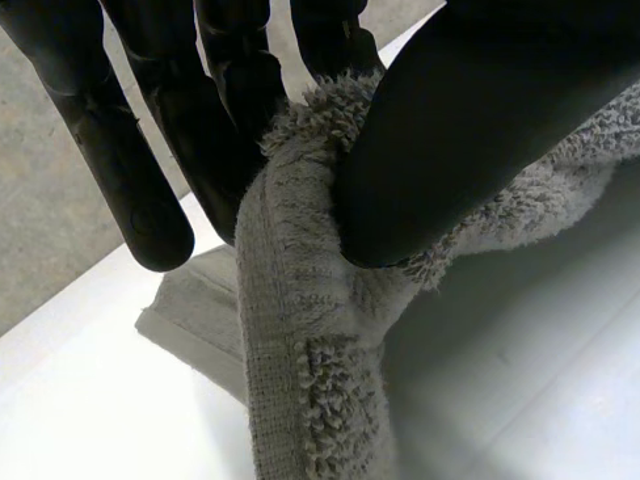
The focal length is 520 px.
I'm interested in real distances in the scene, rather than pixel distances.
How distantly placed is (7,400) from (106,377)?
141 mm

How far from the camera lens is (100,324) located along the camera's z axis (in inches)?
18.38

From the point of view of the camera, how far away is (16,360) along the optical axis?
1.686 ft

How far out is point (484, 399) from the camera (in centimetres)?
20.4

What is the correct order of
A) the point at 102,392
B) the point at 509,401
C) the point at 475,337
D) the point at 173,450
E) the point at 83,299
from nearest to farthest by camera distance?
the point at 509,401 → the point at 475,337 → the point at 173,450 → the point at 102,392 → the point at 83,299

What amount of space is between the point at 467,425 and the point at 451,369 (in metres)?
0.030

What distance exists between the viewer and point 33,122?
565 mm

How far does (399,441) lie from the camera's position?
207mm

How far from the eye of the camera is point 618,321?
0.203 meters

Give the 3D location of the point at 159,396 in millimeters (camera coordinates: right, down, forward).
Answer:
(-102, 100, 323)

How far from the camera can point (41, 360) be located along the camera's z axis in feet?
1.566

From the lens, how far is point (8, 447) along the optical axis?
1.227ft

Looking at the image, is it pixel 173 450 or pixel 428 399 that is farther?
pixel 173 450

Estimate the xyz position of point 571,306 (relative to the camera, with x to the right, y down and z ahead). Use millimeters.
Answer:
(107, 28, 220)

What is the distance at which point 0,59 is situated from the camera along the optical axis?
0.537 m

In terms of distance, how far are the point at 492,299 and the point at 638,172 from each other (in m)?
0.106

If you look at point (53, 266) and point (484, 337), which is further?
point (53, 266)

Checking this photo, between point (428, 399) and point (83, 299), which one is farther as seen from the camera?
point (83, 299)

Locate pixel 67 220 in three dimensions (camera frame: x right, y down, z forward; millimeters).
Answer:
(-302, -23, 606)

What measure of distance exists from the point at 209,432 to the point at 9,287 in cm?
44.8

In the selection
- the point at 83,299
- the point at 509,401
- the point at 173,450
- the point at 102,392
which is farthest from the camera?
the point at 83,299

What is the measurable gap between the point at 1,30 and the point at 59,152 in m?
0.134

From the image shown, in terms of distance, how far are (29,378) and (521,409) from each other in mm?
435
